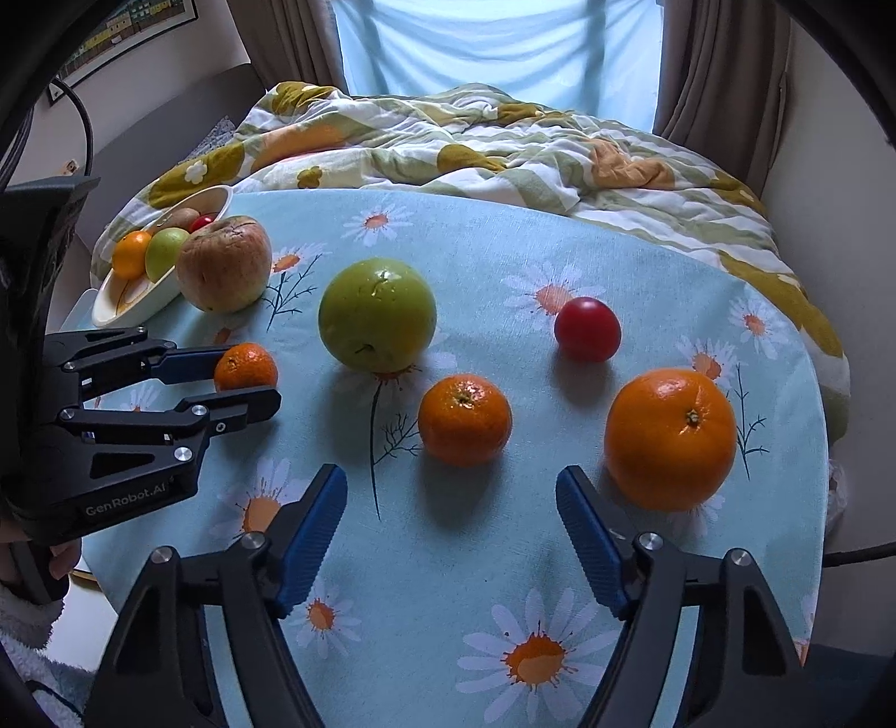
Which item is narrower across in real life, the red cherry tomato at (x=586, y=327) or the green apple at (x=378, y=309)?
the red cherry tomato

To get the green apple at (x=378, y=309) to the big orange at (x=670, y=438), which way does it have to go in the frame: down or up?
down

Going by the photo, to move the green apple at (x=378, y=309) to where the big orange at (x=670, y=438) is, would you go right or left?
right

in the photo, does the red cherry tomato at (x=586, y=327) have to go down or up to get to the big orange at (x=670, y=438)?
down

